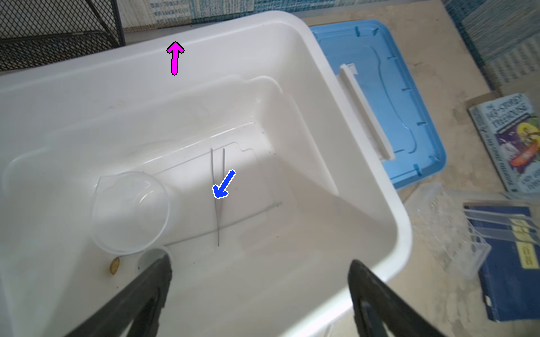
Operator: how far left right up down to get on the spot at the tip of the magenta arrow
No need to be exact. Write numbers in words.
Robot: left three inches, then up four inches
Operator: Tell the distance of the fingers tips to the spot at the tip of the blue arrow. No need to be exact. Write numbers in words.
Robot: eight inches
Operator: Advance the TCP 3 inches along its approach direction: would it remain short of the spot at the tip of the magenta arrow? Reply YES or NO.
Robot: YES
